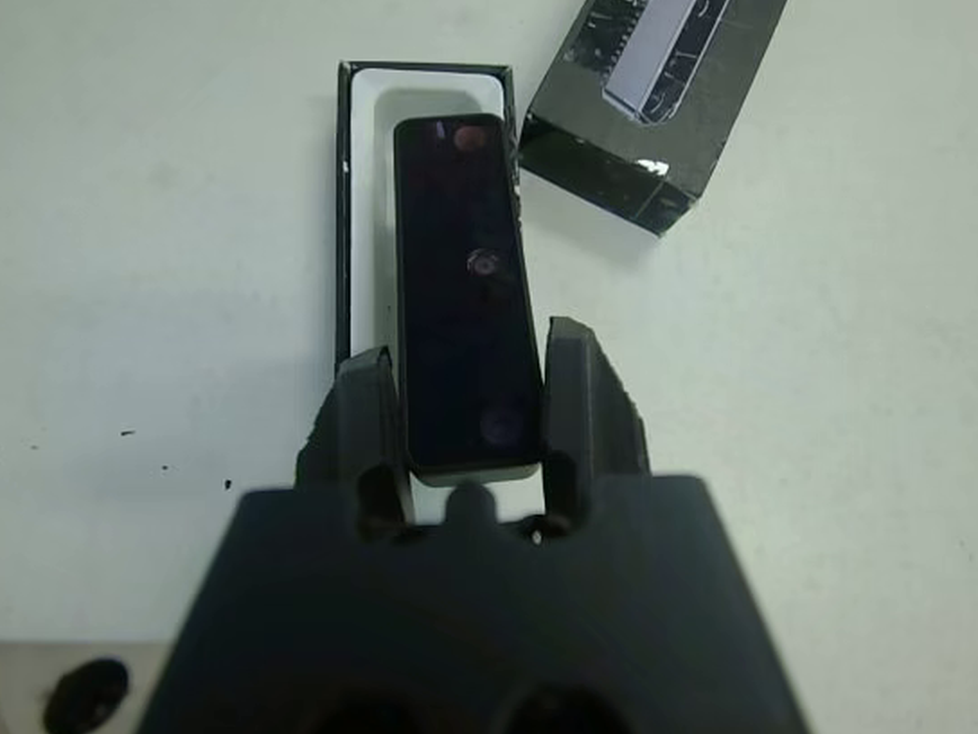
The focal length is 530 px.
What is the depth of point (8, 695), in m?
0.133
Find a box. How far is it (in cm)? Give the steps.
Position in the image: (635, 108)
Endpoints: (587, 0), (749, 81)
Apparent size = sqrt((749 - 587)**2 + (81 - 0)**2) = 181 px
Actual size ~ 5.3 cm
Depth = focal length * actual size / apparent size = 530 * 5.3 / 181 = 15.5 cm
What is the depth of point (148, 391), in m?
0.150
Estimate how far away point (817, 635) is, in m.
0.155
